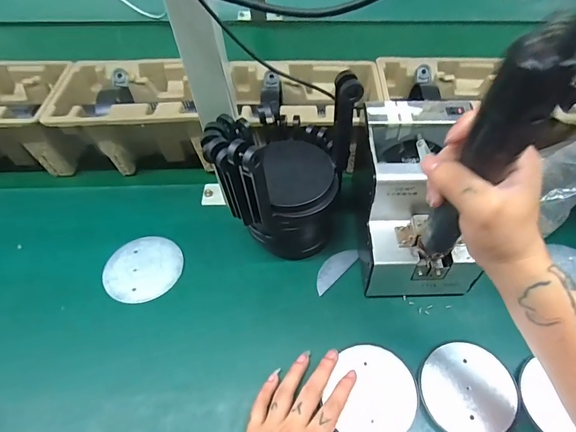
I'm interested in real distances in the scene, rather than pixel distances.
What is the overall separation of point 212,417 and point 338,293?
0.191 metres

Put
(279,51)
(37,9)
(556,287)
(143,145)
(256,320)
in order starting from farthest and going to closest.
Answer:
(37,9), (279,51), (143,145), (256,320), (556,287)

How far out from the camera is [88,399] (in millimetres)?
382

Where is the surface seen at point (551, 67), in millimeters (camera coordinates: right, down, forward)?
(132, -74, 180)

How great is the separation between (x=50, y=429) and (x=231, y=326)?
19.2 centimetres

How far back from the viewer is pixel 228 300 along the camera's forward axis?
45.0 cm

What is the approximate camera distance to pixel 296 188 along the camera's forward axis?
414 mm

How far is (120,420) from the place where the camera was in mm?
372

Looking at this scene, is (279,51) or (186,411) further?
(279,51)

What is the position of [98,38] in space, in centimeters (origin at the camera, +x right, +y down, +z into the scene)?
(-47.7, -44.8, 103.6)

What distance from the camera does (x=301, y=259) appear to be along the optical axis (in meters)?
0.485

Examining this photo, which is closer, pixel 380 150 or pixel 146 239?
pixel 380 150

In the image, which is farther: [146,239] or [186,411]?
[146,239]

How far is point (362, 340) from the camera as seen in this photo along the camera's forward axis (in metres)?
0.414

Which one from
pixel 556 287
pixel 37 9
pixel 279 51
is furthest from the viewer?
pixel 37 9

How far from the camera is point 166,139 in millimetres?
555

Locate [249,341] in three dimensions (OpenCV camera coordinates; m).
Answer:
(-0.042, 0.141, 0.417)

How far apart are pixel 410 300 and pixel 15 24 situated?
3.644ft

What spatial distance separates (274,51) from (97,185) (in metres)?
0.499

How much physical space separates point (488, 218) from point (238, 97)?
46.6cm

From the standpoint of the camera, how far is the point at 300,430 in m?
0.324

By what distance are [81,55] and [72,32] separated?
5.0cm

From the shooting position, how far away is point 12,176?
0.619 metres
